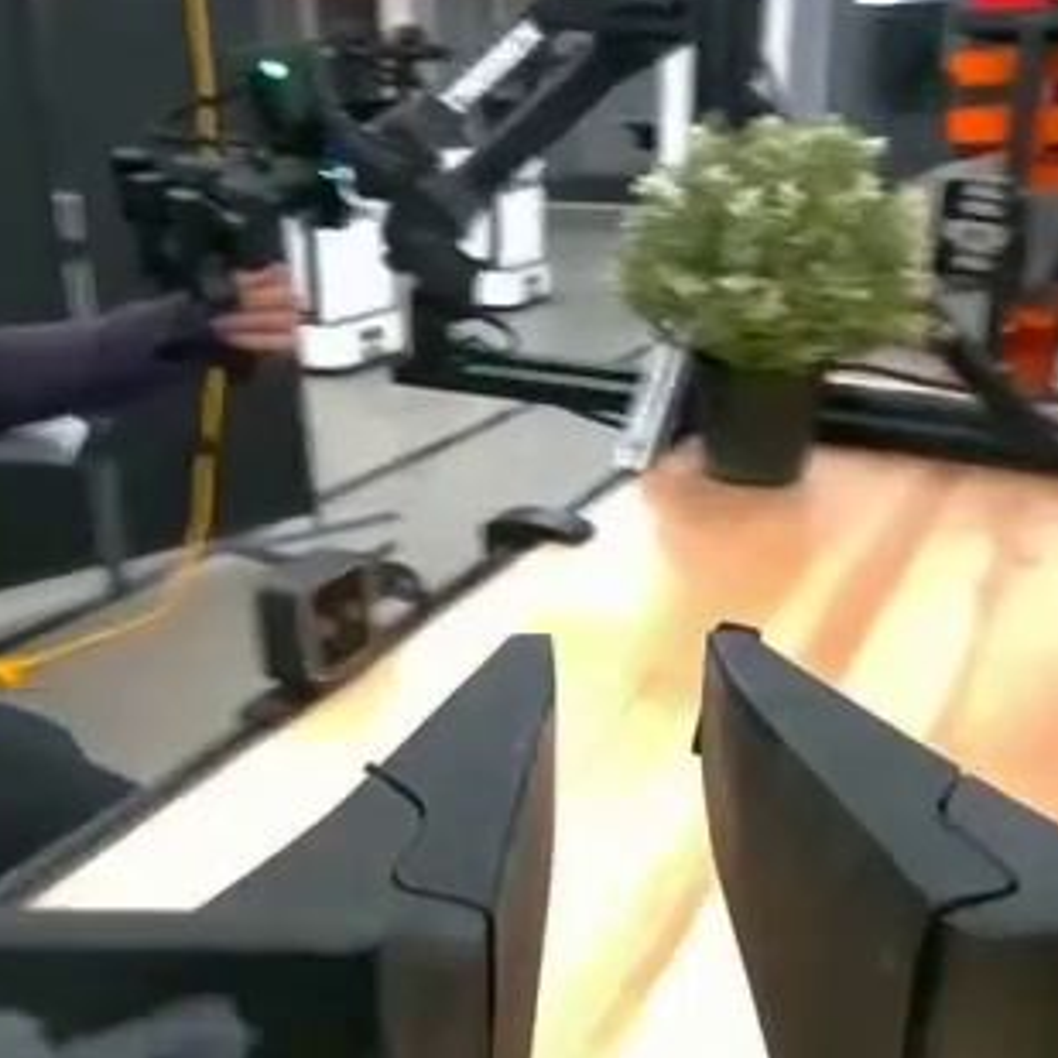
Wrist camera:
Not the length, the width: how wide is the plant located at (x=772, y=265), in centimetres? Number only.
17.1
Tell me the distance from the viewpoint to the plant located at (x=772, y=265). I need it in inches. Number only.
23.5
